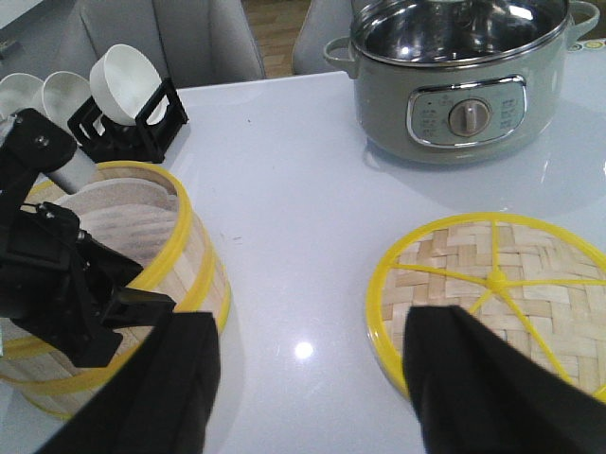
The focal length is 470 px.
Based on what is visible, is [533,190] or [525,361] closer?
[525,361]

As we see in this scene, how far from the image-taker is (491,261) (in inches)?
16.28

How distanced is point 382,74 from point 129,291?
1.145ft

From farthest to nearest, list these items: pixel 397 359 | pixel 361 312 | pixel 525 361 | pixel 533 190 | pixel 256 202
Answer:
pixel 256 202 > pixel 533 190 > pixel 361 312 > pixel 397 359 > pixel 525 361

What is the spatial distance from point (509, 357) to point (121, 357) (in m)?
0.355

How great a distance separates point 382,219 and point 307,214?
90 millimetres

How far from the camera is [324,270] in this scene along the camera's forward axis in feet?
1.609

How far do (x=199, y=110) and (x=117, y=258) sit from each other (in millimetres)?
495

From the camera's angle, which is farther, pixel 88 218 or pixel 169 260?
pixel 88 218

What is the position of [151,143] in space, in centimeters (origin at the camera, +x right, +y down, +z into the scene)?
(-21.5, -10.6, 68.0)

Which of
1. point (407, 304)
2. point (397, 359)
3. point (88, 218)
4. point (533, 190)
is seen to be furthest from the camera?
point (533, 190)

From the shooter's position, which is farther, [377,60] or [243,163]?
[243,163]

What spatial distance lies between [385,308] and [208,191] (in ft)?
1.028

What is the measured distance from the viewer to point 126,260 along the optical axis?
14.12 inches

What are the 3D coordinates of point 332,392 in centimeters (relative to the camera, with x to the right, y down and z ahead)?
(2.7, 14.7, 39.2)

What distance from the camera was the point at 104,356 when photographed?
26.8 centimetres

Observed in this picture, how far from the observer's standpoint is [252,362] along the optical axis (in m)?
0.427

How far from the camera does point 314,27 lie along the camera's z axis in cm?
84.9

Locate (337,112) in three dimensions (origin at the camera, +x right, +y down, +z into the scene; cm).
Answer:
(5.7, -15.8, 71.0)

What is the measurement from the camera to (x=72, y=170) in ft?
0.915

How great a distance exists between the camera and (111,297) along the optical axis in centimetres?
29.2

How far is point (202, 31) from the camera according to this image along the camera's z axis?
913mm

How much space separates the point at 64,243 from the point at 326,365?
0.786 feet
